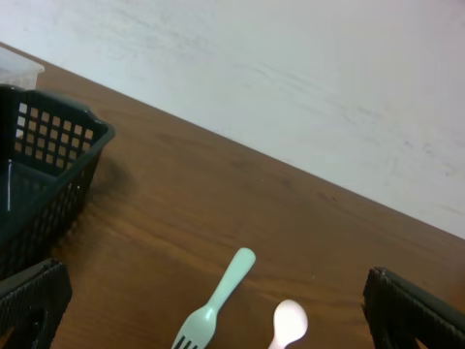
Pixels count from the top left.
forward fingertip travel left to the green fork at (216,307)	14.3 cm.
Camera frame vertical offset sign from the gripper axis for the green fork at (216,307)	Down.
